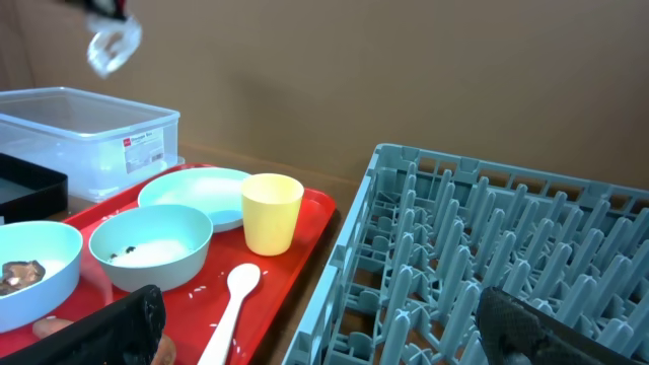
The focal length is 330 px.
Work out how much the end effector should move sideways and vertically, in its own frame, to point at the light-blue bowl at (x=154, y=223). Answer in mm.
left 200 millimetres, down 136 millimetres

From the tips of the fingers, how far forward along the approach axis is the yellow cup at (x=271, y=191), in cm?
30.1 centimetres

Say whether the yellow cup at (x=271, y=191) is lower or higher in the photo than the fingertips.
higher

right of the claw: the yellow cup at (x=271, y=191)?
no

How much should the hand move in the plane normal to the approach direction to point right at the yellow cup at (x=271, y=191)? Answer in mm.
left 65 millimetres, down 112 millimetres

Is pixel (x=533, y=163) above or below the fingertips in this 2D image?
above

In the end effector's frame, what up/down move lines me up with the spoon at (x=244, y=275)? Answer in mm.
down 172 millimetres

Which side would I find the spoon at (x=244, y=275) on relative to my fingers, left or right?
left

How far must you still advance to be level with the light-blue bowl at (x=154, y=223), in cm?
26.1 centimetres

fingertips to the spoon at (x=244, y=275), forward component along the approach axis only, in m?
0.213 metres

